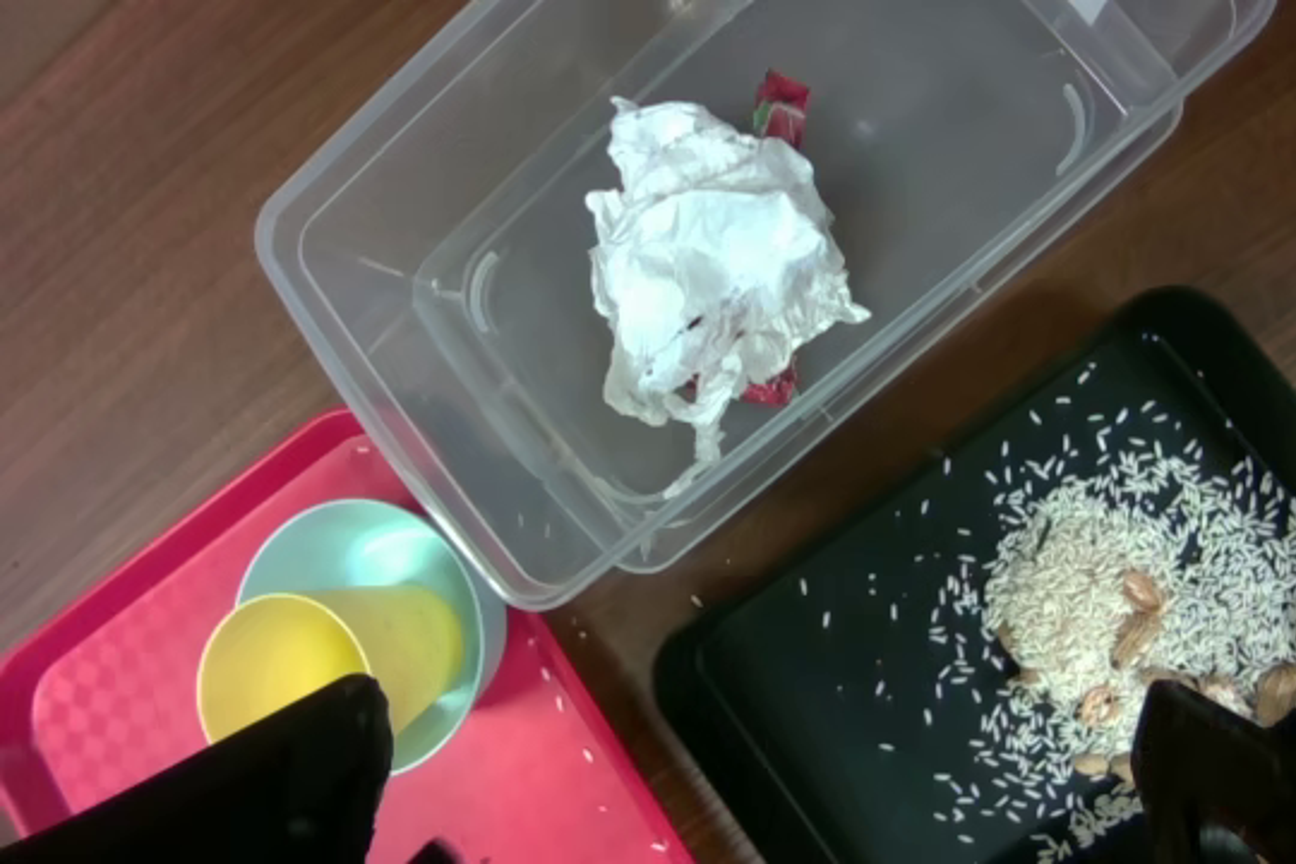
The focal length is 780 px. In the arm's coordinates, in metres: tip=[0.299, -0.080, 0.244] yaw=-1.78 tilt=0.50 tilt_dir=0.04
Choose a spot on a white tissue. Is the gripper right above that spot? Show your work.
White tissue: at (716, 255)
Where the gripper would land: (840, 538)
Error right in the picture ≈ -0.048 m
Error up in the picture ≈ 0.116 m
Picture right, in the arm's axes = (cos(yaw), sin(yaw)) = (cos(-1.78), sin(-1.78)) = (-0.208, -0.978)
Picture up, in the arm's axes = (-sin(yaw), cos(yaw)) = (0.978, -0.208)
Move = error right × picture right + error up × picture up = -0.048 × (-0.208, -0.978) + 0.116 × (0.978, -0.208) = (0.123, 0.023) m
Target = tip + move = (0.299, -0.080) + (0.123, 0.023) = (0.422, -0.057) m
Length of the move = √(0.123² + 0.023²) = 0.125 m
Lined up (within 0.02 m)? 0.125 ≥ 0.02, so no
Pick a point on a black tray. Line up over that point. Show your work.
Black tray: at (781, 718)
Where the gripper would land: (840, 538)
Error right in the picture ≈ -0.026 m
Error up in the picture ≈ -0.082 m
Picture right, in the arm's axes = (cos(yaw), sin(yaw)) = (cos(-1.78), sin(-1.78)) = (-0.208, -0.978)
Picture up, in the arm's axes = (-sin(yaw), cos(yaw)) = (0.978, -0.208)
Move = error right × picture right + error up × picture up = -0.026 × (-0.208, -0.978) + (-0.082) × (0.978, -0.208) = (-0.075, 0.042) m
Target = tip + move = (0.299, -0.080) + (-0.075, 0.042) = (0.224, -0.038) m
Length of the move = √((-0.075)² + 0.042²) = 0.086 m
Lined up before the move (within 0.02 m)? 0.086 ≥ 0.02, so no
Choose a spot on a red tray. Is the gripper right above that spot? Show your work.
Red tray: at (531, 793)
Where the gripper would land: (840, 538)
Error right in the picture ≈ -0.143 m
Error up in the picture ≈ -0.123 m
Picture right, in the arm's axes = (cos(yaw), sin(yaw)) = (cos(-1.78), sin(-1.78)) = (-0.208, -0.978)
Picture up, in the arm's axes = (-sin(yaw), cos(yaw)) = (0.978, -0.208)
Move = error right × picture right + error up × picture up = -0.143 × (-0.208, -0.978) + (-0.123) × (0.978, -0.208) = (-0.091, 0.165) m
Target = tip + move = (0.299, -0.080) + (-0.091, 0.165) = (0.208, 0.085) m
Length of the move = √((-0.091)² + 0.165²) = 0.188 m
Lined up (within 0.02 m)? 0.188 ≥ 0.02, so no
